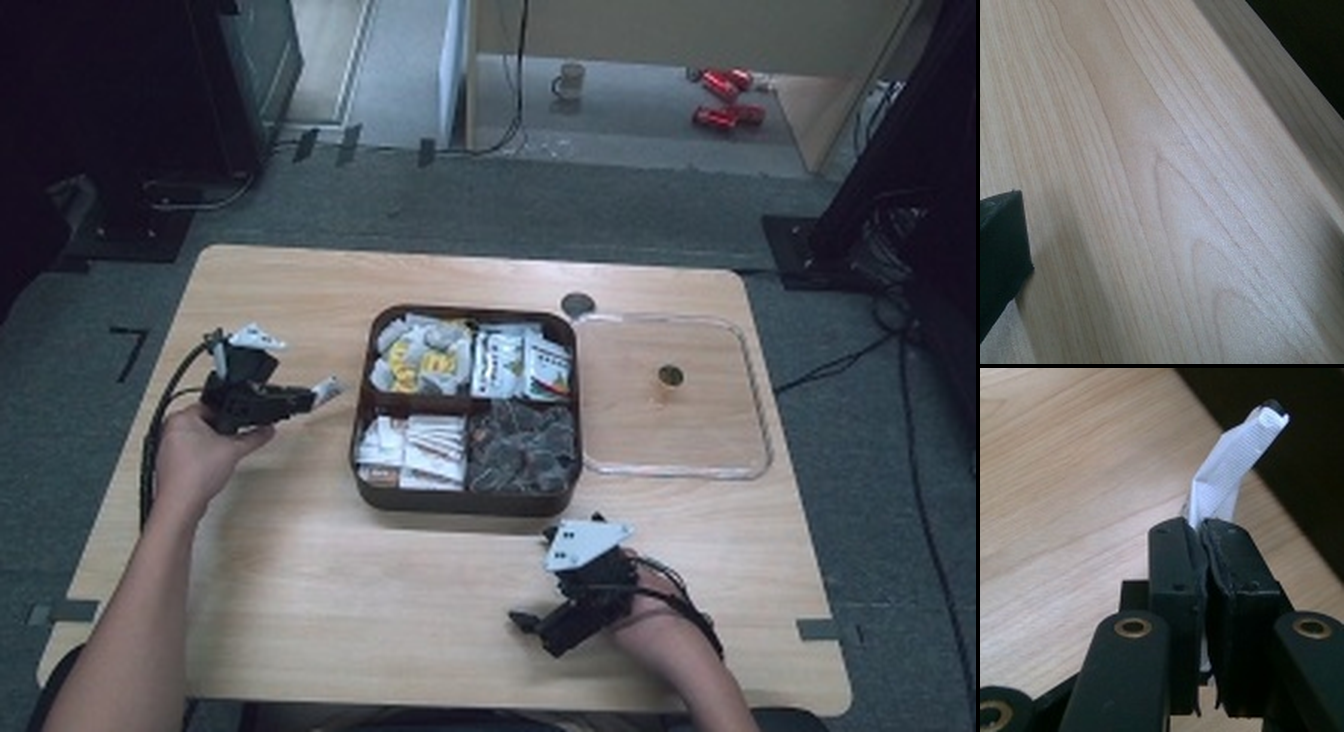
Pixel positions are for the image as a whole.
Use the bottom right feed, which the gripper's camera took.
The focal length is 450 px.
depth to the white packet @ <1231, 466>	10.5 cm
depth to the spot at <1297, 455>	14.7 cm
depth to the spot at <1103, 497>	16.1 cm
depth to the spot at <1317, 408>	12.8 cm
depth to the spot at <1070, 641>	14.3 cm
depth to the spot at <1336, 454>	13.1 cm
